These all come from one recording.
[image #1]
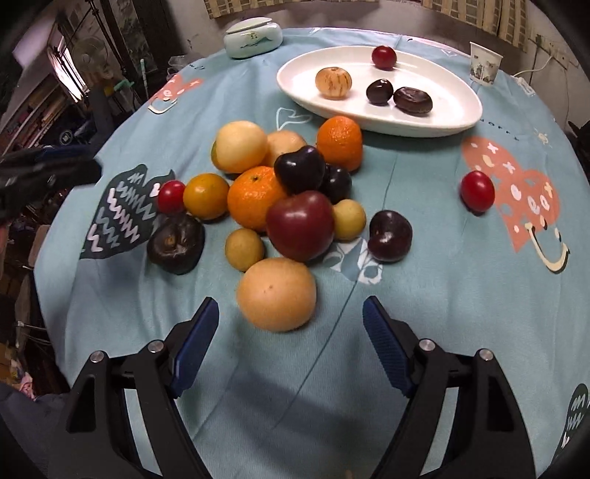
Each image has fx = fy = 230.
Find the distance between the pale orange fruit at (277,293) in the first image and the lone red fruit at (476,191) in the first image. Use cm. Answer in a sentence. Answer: A straight line from the pale orange fruit at (277,293) in the first image to the lone red fruit at (476,191) in the first image would be 16.1 cm long.
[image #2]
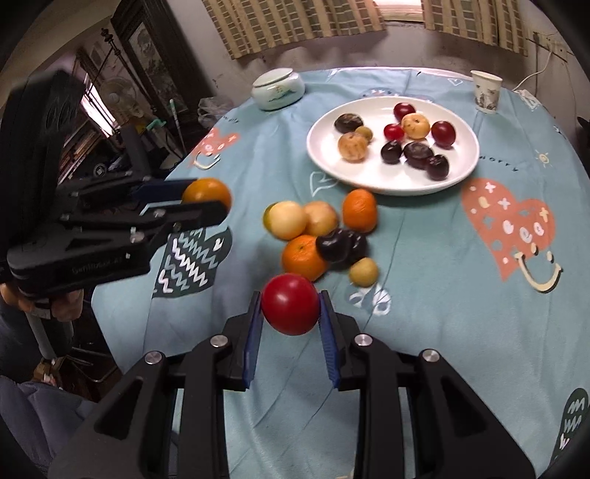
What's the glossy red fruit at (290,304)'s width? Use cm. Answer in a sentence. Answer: The glossy red fruit at (290,304) has a width of 2.9 cm.
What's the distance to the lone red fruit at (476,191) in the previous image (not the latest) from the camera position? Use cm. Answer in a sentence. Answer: The lone red fruit at (476,191) in the previous image (not the latest) is at a depth of 12.6 cm.
